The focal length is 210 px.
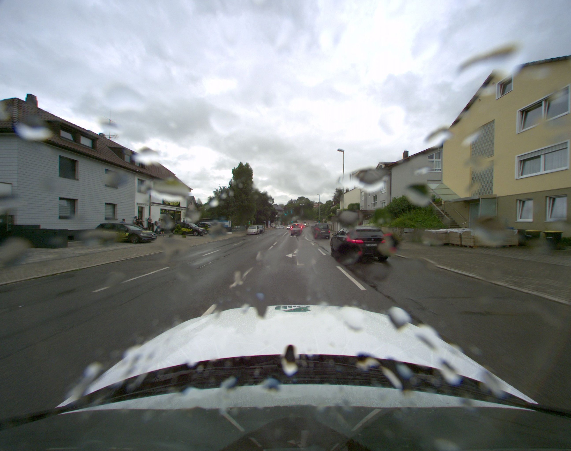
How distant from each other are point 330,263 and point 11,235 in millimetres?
18230

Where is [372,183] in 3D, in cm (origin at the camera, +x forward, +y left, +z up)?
(3780, -1474, 716)

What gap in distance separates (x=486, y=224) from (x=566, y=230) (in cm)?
373

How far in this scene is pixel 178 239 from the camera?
20557 mm

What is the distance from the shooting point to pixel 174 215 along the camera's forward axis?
3138 centimetres

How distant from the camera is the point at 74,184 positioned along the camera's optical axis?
1552 cm

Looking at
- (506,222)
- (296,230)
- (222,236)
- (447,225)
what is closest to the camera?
(506,222)

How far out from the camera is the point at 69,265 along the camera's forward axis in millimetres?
8253

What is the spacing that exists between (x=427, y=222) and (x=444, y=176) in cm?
527

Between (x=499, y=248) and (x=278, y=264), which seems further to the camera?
(x=499, y=248)

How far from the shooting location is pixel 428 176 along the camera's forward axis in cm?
2998

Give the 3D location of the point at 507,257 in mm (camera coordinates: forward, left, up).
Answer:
(8866, -9059, -1343)

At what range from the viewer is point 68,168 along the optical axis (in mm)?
15277

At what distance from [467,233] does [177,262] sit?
15236 mm

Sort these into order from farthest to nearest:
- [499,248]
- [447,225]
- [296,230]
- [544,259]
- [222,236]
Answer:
[296,230] > [222,236] > [447,225] > [499,248] > [544,259]

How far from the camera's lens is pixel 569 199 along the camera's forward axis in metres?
10.7

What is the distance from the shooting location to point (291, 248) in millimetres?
13817

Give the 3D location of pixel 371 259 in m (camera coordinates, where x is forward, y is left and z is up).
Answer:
(8.56, -3.29, -1.39)

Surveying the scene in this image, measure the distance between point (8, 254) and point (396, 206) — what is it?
85.6 feet

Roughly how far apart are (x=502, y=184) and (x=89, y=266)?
23.0 m

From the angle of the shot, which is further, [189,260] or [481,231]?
[481,231]

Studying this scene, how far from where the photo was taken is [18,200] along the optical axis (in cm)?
1242

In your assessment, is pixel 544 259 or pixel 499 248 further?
pixel 499 248
